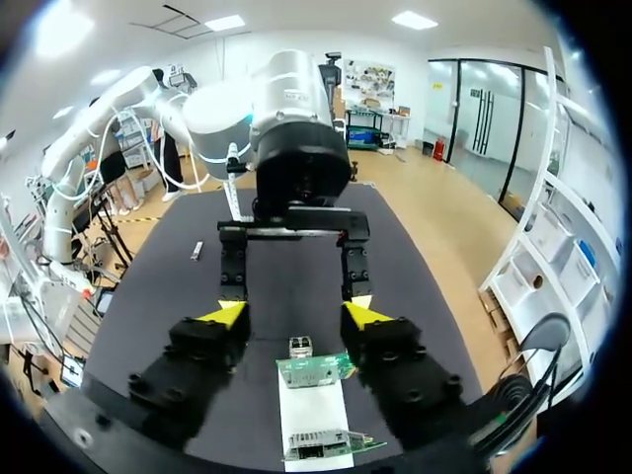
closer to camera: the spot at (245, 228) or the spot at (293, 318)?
the spot at (245, 228)

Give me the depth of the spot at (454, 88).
2.426 m

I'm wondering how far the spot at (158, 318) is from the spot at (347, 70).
4.103 m

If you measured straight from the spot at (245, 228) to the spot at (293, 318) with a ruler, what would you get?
0.193 m

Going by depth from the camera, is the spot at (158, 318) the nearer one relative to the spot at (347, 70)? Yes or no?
yes

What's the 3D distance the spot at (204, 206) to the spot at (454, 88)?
4.494 m

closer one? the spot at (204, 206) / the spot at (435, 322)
the spot at (435, 322)

